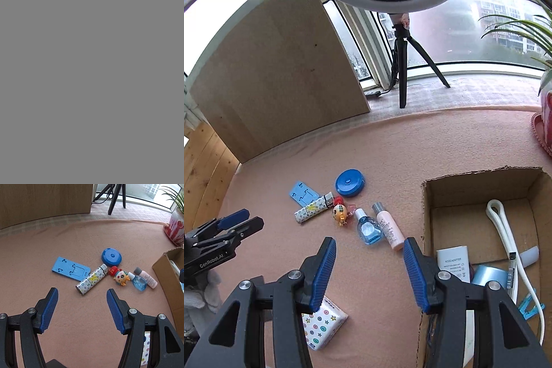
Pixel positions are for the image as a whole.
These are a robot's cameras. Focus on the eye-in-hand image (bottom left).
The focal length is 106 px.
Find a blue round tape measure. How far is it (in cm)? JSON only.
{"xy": [111, 257], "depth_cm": 24.3}
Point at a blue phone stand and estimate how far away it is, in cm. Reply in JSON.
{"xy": [70, 271], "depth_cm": 21.9}
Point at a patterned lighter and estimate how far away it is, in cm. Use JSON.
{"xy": [92, 279], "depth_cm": 20.7}
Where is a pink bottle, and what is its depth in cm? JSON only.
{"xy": [148, 278], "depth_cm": 22.0}
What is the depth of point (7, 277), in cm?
19.4
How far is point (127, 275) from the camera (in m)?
0.208
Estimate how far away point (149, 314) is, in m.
0.188
